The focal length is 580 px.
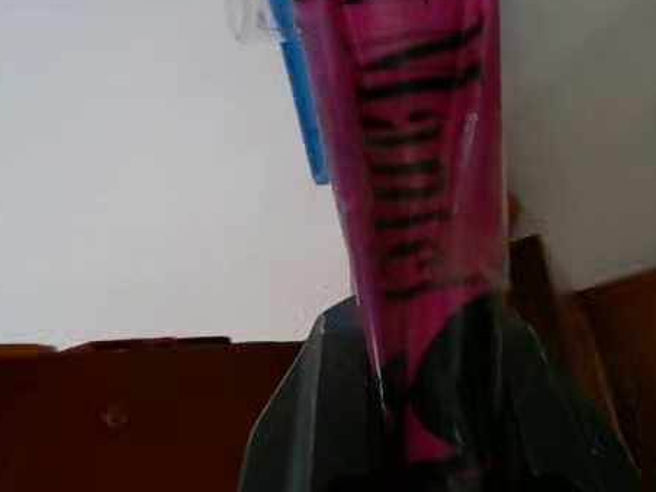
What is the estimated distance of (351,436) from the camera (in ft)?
0.193

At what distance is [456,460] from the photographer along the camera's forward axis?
61mm

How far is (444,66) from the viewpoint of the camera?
0.066 m

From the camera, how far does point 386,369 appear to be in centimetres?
6.4

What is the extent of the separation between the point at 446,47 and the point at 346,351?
37 mm

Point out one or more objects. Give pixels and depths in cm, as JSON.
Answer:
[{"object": "book", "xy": [407, 153], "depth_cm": 6.5}]

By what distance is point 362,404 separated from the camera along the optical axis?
0.063 m

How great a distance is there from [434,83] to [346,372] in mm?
35

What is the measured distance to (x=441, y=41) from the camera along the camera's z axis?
0.066 meters

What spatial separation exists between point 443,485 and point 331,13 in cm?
5.5

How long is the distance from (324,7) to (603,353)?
1.228 ft

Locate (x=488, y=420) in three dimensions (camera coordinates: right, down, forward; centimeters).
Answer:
(1.8, 2.0, 6.2)

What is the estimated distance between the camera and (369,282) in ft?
0.213

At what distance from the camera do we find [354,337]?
0.235ft

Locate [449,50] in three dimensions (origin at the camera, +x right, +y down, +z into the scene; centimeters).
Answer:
(1.4, -2.2, 6.6)
